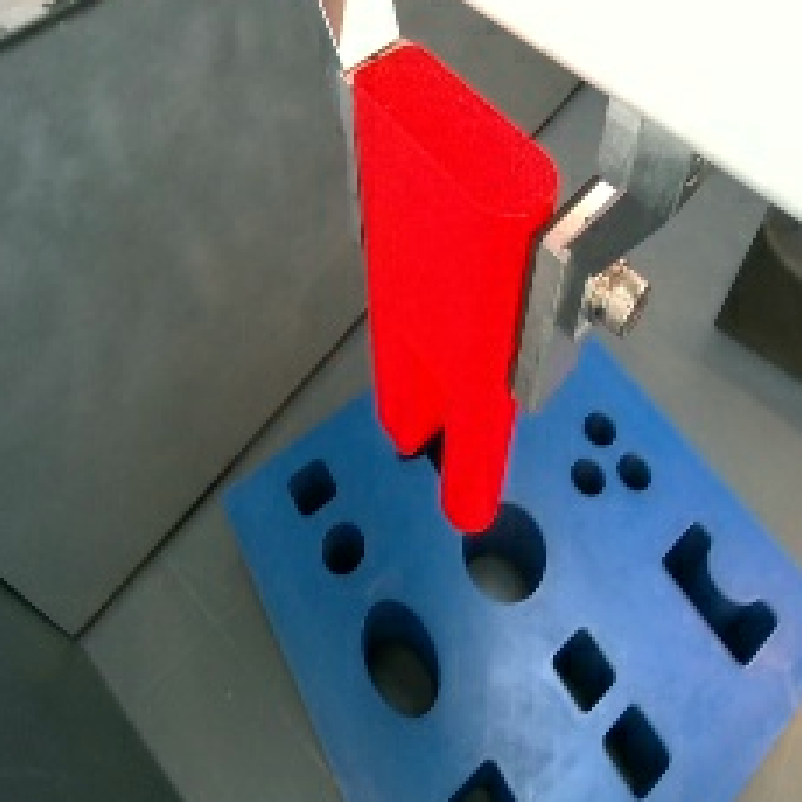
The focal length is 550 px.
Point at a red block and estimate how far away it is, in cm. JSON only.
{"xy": [453, 194], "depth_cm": 11.2}
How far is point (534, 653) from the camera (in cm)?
25.7
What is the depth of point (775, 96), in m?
0.06
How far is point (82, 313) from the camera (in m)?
0.31
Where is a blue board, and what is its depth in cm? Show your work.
Pixel: (632, 646)
Endpoints: (309, 714), (758, 525)
Size in pixels = √((758 - 309)² + (714 - 525)²) = 487 px
Actual size ≈ 23.8 cm
Depth = focal length × actual size / size in pixels = 550 × 23.8 / 487 = 26.9 cm
